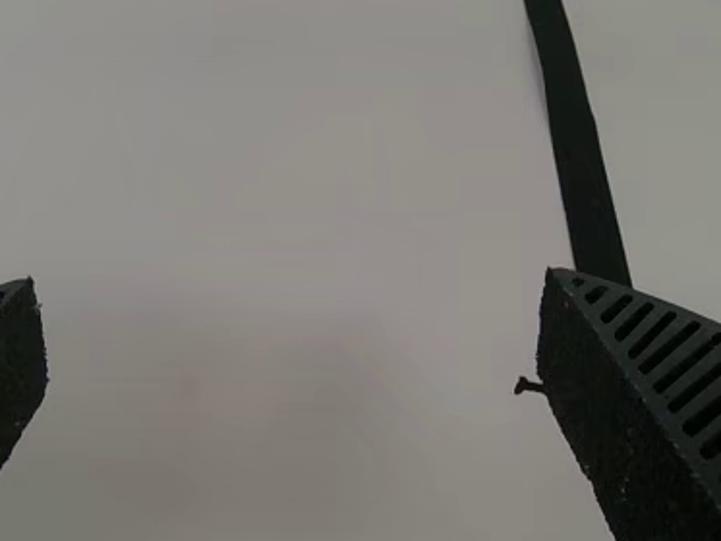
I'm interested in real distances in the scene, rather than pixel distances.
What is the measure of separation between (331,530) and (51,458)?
0.359 feet

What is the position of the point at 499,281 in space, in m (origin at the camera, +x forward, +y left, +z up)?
(0.339, -0.061, -0.005)

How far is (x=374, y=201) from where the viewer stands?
0.367m

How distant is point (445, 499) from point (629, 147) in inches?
8.62

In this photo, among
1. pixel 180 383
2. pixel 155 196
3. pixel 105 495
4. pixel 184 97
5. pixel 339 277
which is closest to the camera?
pixel 105 495

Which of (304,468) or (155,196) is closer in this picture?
(304,468)

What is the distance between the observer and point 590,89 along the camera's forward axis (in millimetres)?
426

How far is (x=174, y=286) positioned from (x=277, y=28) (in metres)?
0.198

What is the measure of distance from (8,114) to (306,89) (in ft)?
0.526

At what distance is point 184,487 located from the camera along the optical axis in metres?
0.274

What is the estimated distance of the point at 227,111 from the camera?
16.04 inches

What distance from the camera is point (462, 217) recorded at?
36.3 cm

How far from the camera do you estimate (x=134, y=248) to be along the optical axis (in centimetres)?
34.6

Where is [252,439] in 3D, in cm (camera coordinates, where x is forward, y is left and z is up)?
(28.7, 4.1, -6.5)

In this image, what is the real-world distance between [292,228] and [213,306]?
5.5cm

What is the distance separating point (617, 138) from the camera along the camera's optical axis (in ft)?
1.316

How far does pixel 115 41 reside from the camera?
446 millimetres

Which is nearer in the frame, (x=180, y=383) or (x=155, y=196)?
(x=180, y=383)

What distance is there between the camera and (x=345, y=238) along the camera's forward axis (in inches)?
13.88

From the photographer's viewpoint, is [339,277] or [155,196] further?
[155,196]

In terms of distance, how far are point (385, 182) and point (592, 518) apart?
0.183 m

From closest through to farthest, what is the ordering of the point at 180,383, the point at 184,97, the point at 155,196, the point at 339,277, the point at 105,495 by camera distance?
the point at 105,495
the point at 180,383
the point at 339,277
the point at 155,196
the point at 184,97

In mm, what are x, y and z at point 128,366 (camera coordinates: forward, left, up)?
(306, 95, -39)
